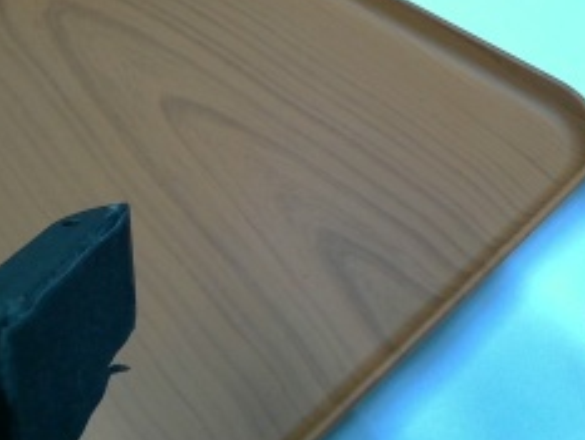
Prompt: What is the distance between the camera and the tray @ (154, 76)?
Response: 9.7 inches

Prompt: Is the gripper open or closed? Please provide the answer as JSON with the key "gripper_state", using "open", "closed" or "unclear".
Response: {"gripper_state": "unclear"}

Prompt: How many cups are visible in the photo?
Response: There are none.

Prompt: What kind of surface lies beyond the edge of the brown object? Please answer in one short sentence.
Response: It is a bright, pale blue to turquoise surface.

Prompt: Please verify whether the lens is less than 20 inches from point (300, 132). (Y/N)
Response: Y

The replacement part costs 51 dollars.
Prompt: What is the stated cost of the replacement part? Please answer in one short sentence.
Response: The replacement part costs 51 dollars.

